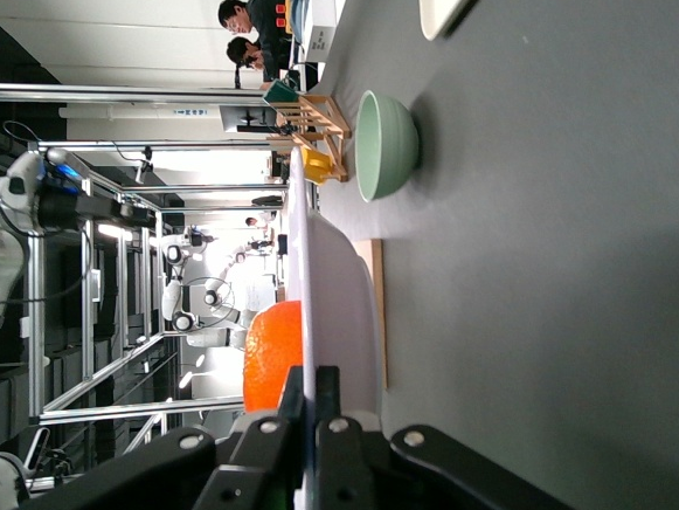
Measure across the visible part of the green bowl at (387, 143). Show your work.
Physical size ≈ 11.1 cm
Edge pixels: (387, 96), (387, 194)
Size in the image = 194 - 96 = 98 px
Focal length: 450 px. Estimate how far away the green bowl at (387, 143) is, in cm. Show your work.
Distance from the camera = focal length × physical size / size in the image = 450 × 11.1 / 98 = 51.0 cm
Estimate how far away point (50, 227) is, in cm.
72.1
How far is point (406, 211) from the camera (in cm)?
59.3
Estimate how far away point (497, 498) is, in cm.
8.9
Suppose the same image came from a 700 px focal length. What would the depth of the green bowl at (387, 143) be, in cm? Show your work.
Distance from the camera = focal length × physical size / size in the image = 700 × 11.1 / 98 = 79.3 cm
